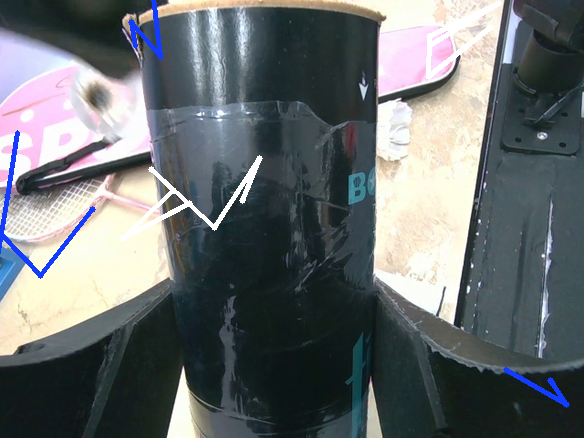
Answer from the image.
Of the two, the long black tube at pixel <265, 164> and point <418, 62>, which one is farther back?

The more distant is point <418, 62>.

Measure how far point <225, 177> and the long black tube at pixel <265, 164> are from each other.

Roughly 0.9 centimeters.

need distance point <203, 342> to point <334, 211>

~5.1 centimeters

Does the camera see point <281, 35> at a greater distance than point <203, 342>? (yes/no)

no

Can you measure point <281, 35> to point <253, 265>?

It's about 5.1 centimeters.

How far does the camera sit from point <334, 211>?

8.7 centimeters, roughly.

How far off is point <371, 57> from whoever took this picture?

Point <371, 57> sits about 8.7 centimeters away.

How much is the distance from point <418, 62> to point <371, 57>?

Around 40.0 centimeters.

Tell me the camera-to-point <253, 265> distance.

8.5 centimeters.

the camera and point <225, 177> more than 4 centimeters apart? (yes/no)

yes

